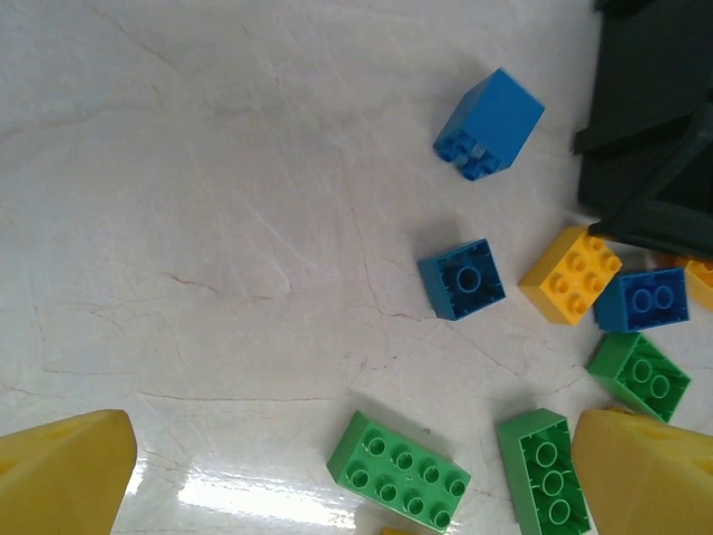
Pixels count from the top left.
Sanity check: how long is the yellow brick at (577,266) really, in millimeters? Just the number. 50
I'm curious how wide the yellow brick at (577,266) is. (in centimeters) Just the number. 3.6
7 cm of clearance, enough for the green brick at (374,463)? yep
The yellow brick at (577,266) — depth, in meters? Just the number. 0.235
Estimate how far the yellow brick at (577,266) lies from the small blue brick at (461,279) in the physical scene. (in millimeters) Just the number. 67
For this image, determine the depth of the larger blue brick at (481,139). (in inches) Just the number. 8.2
